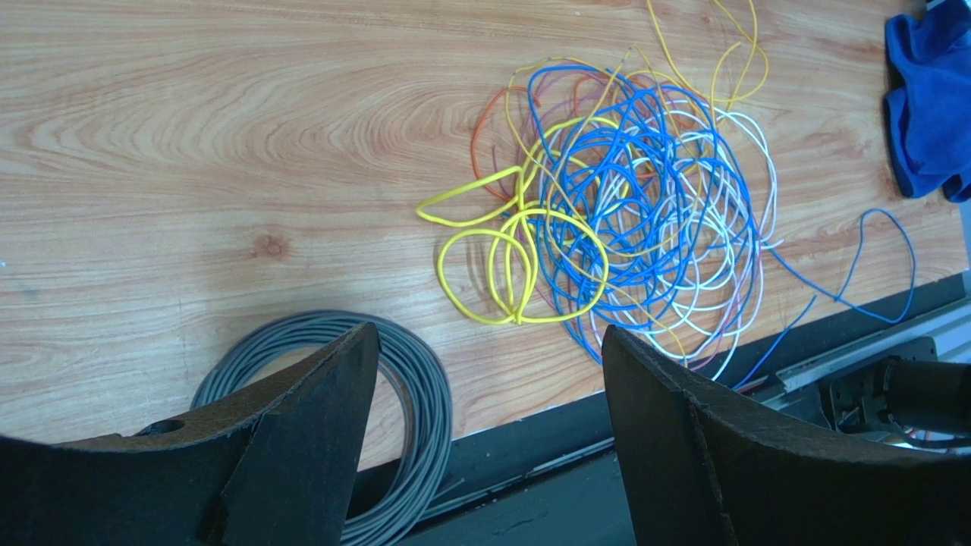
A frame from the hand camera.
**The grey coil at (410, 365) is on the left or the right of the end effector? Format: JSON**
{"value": "left"}

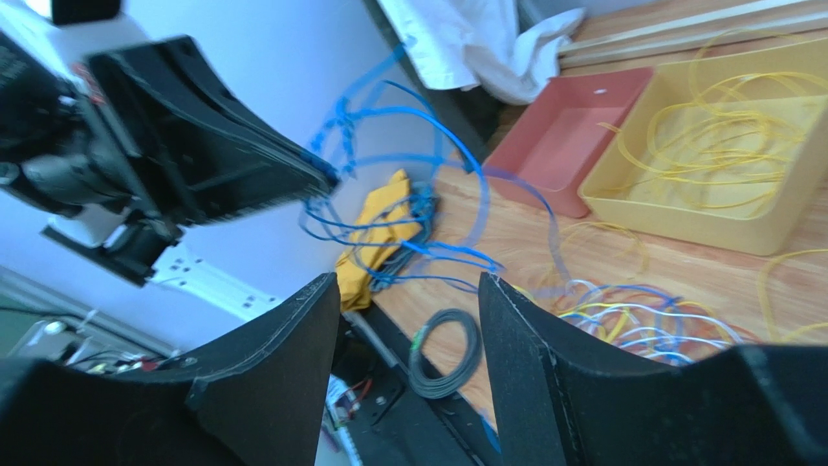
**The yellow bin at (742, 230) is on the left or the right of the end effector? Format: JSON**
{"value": "right"}

